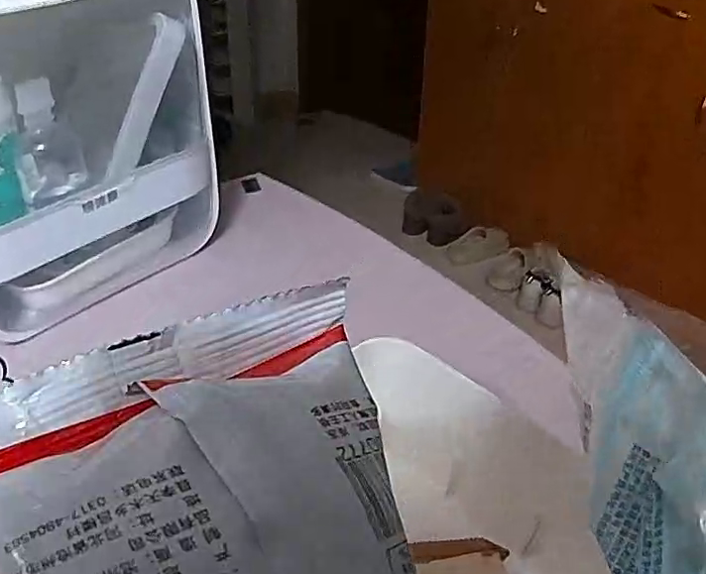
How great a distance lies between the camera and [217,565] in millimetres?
79

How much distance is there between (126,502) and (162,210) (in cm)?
47.0

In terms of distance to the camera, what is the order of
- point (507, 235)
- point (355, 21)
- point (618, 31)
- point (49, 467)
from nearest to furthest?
point (49, 467)
point (618, 31)
point (507, 235)
point (355, 21)

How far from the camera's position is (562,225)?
1.880 metres

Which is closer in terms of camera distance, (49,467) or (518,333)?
(49,467)

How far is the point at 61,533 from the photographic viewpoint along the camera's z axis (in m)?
0.076

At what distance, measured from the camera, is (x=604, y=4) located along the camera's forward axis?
149.2 cm

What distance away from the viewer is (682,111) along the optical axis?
1.431 meters

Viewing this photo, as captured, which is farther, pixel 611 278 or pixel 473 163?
pixel 473 163

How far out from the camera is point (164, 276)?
21.53 inches

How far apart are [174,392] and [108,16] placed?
432 mm

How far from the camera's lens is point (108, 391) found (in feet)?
0.314

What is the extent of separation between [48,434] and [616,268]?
74.21 inches

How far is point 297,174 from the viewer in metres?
2.550

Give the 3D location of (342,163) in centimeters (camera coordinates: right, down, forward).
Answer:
(-3.9, -55.3, 267.1)

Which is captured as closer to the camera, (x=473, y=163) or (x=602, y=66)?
(x=602, y=66)

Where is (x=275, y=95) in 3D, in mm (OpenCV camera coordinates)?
(-396, -1065, 3221)

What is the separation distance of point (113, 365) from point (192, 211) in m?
0.472

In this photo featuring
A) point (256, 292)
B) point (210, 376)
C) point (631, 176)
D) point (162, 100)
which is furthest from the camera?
point (631, 176)

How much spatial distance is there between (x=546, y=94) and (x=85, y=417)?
189.2cm

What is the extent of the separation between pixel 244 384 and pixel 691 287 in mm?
1770

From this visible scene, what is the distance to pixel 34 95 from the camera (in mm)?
408

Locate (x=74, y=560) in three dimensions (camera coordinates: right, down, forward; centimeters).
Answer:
(-3.9, 3.7, 7.3)
